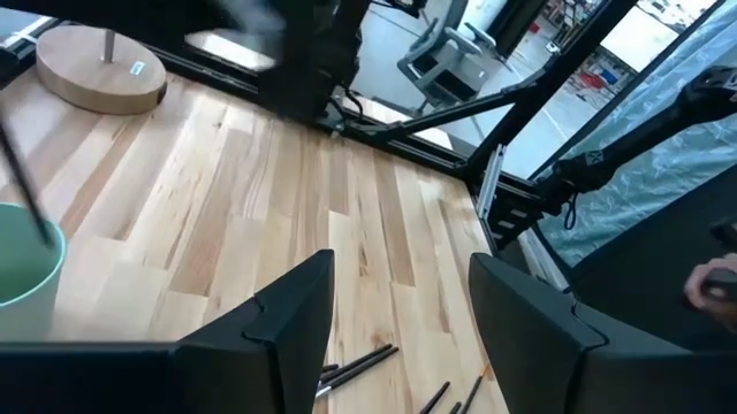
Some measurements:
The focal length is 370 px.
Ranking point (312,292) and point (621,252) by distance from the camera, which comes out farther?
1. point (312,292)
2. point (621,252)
2.
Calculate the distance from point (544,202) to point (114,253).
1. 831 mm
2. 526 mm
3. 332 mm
1.
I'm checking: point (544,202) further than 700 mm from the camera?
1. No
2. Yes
2.
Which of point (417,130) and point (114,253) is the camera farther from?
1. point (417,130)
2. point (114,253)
1.
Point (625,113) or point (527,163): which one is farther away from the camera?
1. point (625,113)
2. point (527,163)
2.
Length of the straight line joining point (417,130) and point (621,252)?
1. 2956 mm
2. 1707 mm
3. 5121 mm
2.
